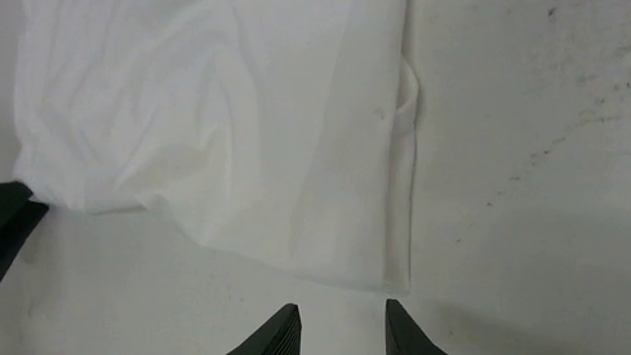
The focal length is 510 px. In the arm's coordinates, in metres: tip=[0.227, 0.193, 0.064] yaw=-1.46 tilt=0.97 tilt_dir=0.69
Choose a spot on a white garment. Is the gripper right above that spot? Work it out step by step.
White garment: pixel (217, 81)
Spot straight below the gripper: (425, 288)
Offset right in the picture ≈ -0.110 m
Offset up in the picture ≈ 0.088 m
Picture right, in the arm's axes = (cos(yaw), sin(yaw)) = (cos(-1.46), sin(-1.46)) = (0.111, -0.994)
Picture up, in the arm's axes = (-sin(yaw), cos(yaw)) = (0.994, 0.111)
Move = offset right * picture right + offset up * picture up = -0.110 * (0.111, -0.994) + 0.088 * (0.994, 0.111) = (0.075, 0.119) m
Goal = tip + move = (0.227, 0.193) + (0.075, 0.119) = (0.302, 0.312) m
Distance to move = sqrt(0.075^2 + 0.119^2) = 0.141 m
Lined up (within 0.02 m)? 0.141 >= 0.02, so no
